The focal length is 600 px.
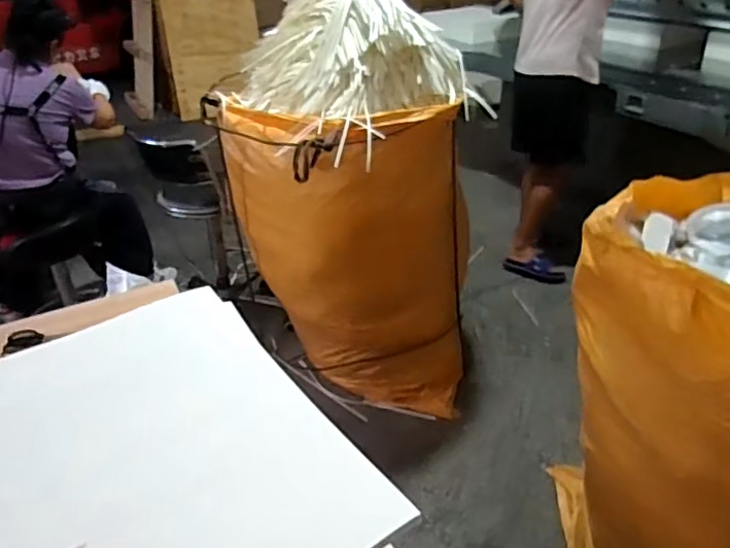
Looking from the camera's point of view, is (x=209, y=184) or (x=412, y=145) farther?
(x=209, y=184)

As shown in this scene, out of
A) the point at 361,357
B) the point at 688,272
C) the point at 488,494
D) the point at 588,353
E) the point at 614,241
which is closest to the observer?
the point at 688,272

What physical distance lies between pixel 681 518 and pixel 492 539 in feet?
2.377

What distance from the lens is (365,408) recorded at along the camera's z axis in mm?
2098

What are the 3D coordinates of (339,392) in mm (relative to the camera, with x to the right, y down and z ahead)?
(-93, 417, 2154)

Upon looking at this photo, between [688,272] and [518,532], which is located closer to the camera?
[688,272]

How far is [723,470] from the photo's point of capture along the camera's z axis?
3.150 feet

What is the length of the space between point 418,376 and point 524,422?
1.252 ft

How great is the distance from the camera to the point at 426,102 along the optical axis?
174.4 cm

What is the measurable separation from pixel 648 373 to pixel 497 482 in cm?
91.3

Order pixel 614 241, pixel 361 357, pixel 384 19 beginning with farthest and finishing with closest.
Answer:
pixel 361 357, pixel 384 19, pixel 614 241

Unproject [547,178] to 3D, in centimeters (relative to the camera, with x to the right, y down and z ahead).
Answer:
(81.8, -43.3, 267.4)

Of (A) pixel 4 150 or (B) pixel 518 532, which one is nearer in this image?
(B) pixel 518 532

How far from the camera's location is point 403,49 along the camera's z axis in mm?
1620

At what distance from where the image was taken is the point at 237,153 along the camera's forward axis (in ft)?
5.794

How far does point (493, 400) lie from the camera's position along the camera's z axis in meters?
2.078

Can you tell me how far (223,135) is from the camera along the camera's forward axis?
175.1 cm

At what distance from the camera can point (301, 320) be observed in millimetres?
1995

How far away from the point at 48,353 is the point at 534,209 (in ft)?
8.025

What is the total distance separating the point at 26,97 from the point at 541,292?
211.6cm

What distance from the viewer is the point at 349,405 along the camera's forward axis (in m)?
2.085

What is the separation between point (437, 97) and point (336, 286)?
65.1cm

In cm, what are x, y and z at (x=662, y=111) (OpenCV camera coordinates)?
(116.2, -63.7, 231.2)
